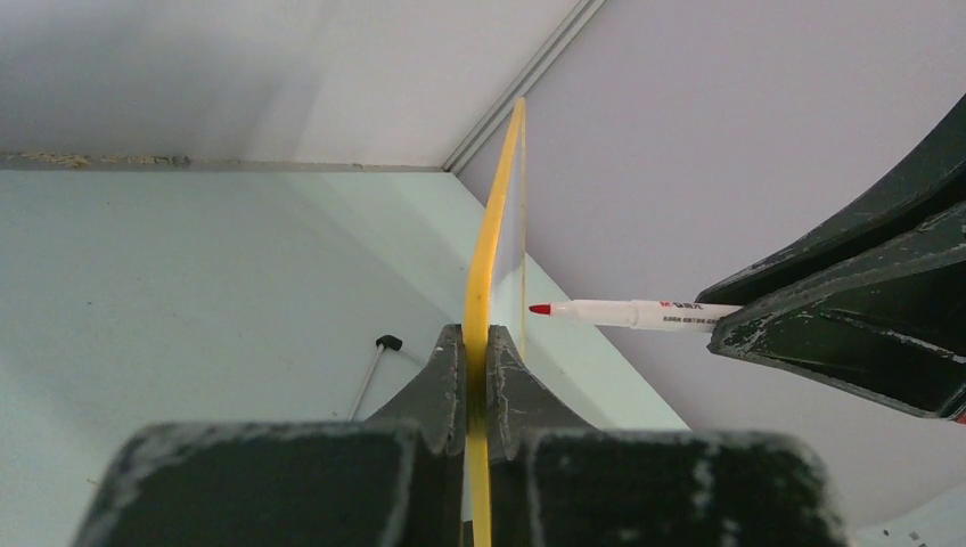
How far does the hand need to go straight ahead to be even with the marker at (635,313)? 1.7 centimeters
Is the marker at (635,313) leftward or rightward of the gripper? right
